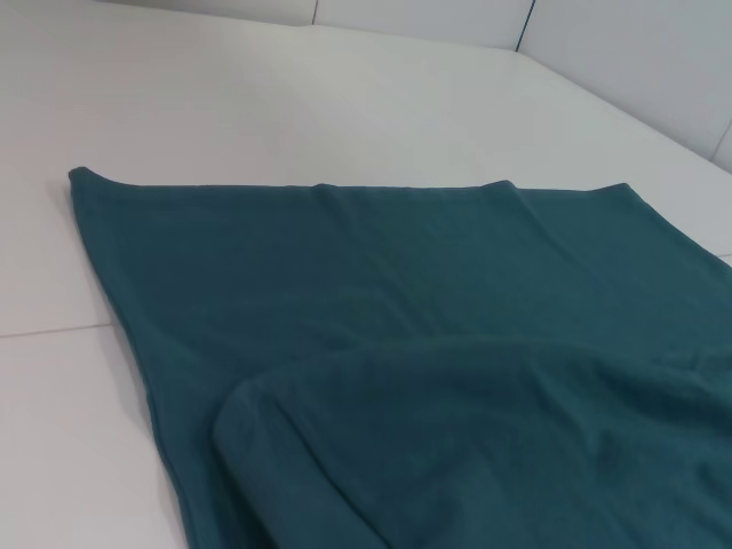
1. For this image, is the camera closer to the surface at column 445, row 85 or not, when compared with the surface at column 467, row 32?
Yes.
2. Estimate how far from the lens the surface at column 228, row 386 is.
Approx. 34.1cm.
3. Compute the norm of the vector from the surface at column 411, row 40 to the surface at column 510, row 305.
Approx. 68.5cm.
